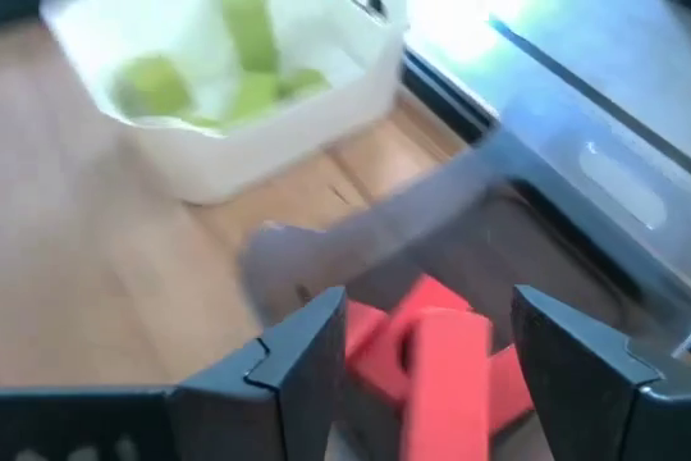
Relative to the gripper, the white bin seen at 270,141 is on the left.
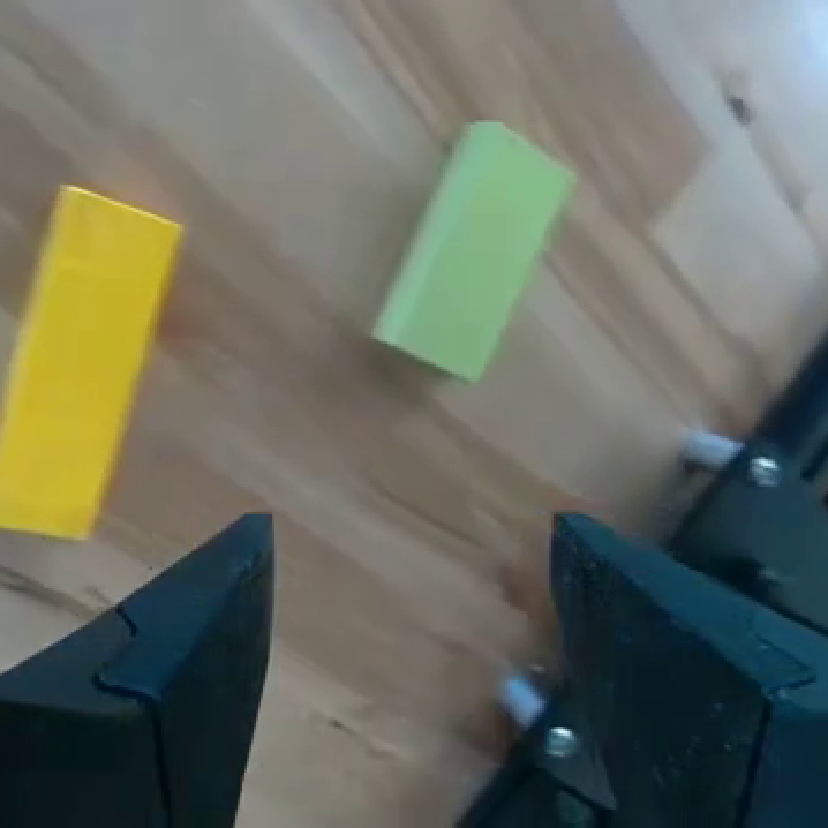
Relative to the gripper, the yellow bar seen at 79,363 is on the left.
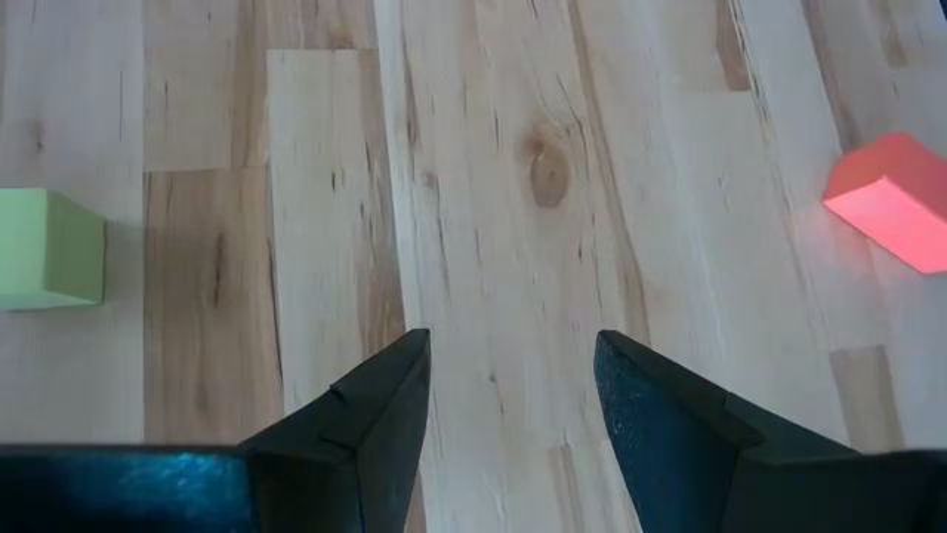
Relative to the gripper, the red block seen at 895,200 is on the right.
